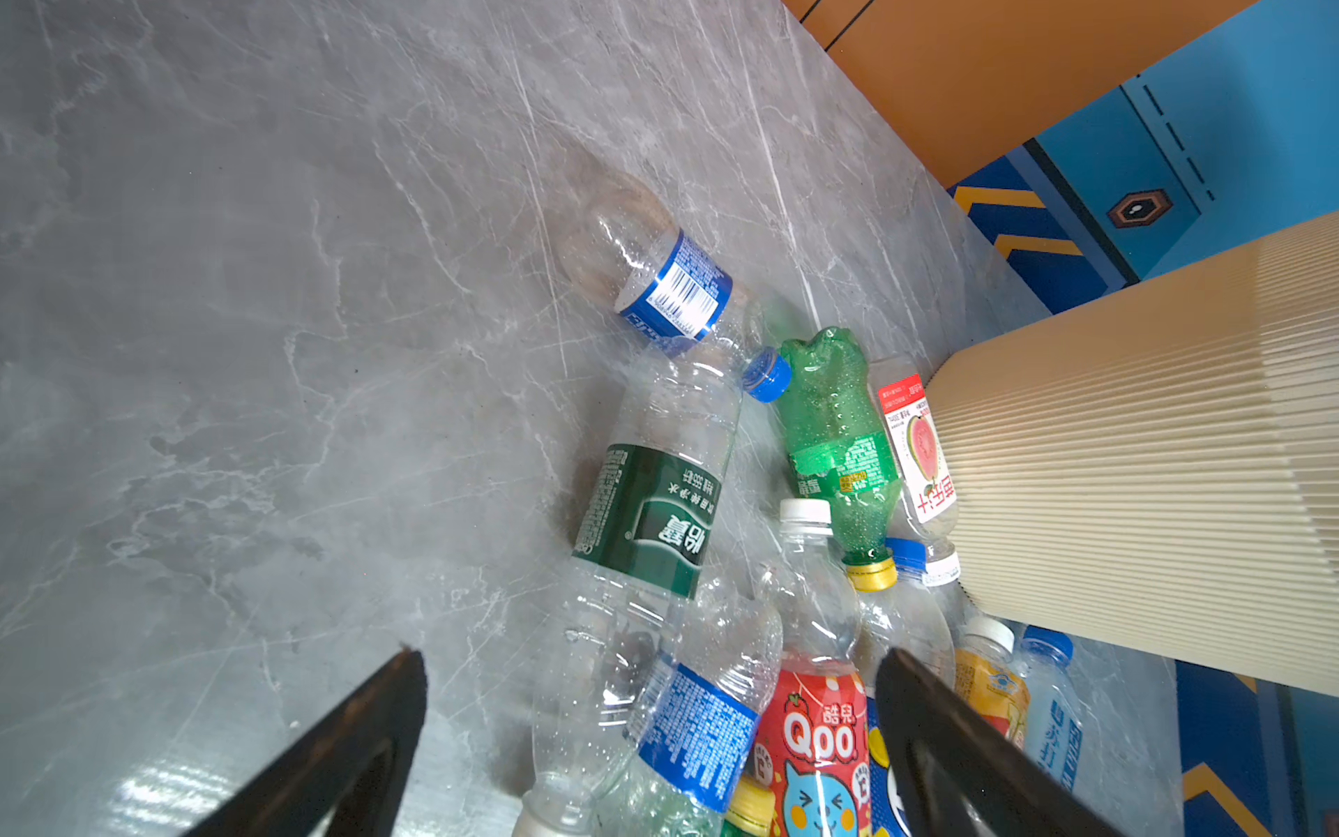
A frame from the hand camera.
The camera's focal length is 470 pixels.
**Question:** the move from the green bottle at (839, 448) to the yellow cap at (750, 812) in camera left/right, up/down, forward/back?
**Answer:** 6.8cm left / 16.2cm down / 6.3cm back

**Question:** Considering only the image's vertical axis, to reach the yellow cap at (750, 812), which way does the cream slatted bin at (1141, 423) need to move?
**Answer:** Down

**Question:** Express, in the camera's frame, the shift needed to bring the dark green label at (644, 533) to the location of the cream slatted bin at (1141, 423): left/right, up/down, forward/back.
**Answer:** 28.4cm right / 4.5cm up / 5.8cm forward

**Question:** Fingers open to 3.8cm. Is the dark green label narrow enough for them?
**Answer:** No

